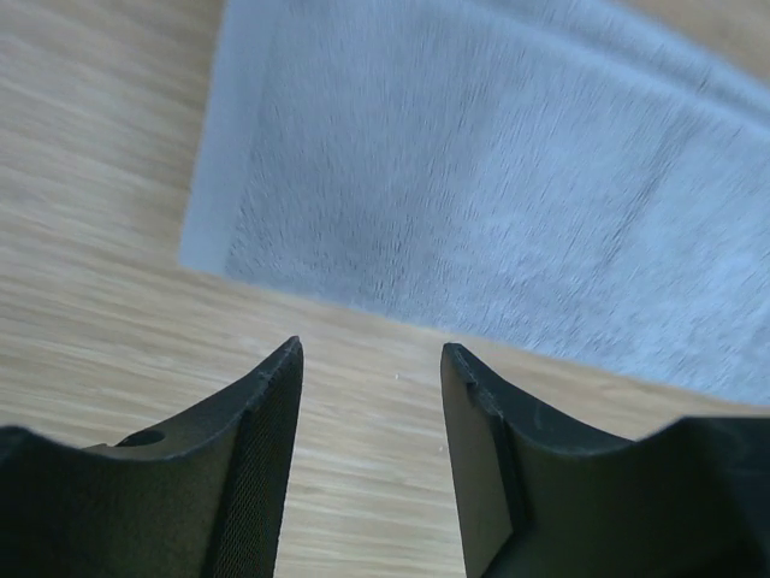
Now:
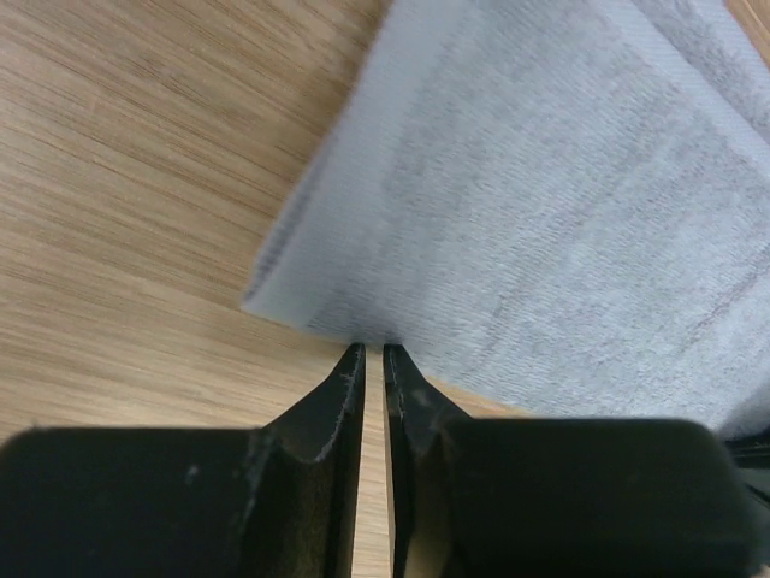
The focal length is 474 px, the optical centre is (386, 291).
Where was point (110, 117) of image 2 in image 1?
[96, 47]
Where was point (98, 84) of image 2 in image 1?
[84, 23]
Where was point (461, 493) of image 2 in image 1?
on the gripper
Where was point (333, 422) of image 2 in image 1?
on the gripper
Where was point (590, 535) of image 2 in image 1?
on the gripper
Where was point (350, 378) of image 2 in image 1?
on the gripper
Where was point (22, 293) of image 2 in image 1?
[56, 192]
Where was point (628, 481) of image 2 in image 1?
on the gripper
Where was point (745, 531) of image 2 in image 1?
on the gripper
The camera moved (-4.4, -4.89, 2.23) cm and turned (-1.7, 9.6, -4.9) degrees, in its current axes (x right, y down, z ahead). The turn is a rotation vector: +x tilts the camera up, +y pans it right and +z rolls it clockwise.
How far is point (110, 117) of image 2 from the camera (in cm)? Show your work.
Match in image 1: (96, 47)
Lens distortion: small
With the camera's turn undone = (96, 47) rotated by (1.7, -9.6, 4.9) degrees = (-6, -35)
Parallax in y = -35 - 117 = -152 px
Pixels from centre = -35 - 291 = -326 px
Depth = (focal length × move down - pixels from centre × move ahead) / parallax = (474 × (-4.89) - (-326) × 2.23) / (-152) = (-2317.86 - (-726.98)) / (-152) = -1590.88 / (-152) = 10.5 cm
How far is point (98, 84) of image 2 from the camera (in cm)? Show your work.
Match in image 1: (84, 23)
Lens distortion: small
With the camera's turn undone = (84, 23) rotated by (1.7, -9.6, 4.9) degrees = (-20, -66)
Parallax in y = -66 - 84 = -150 px
Pixels from centre = -66 - 291 = -357 px
Depth = (focal length × move down - pixels from centre × move ahead) / parallax = (474 × (-4.89) - (-357) × 2.23) / (-150) = (-2317.86 - (-796.11)) / (-150) = -1521.75 / (-150) = 10.1 cm
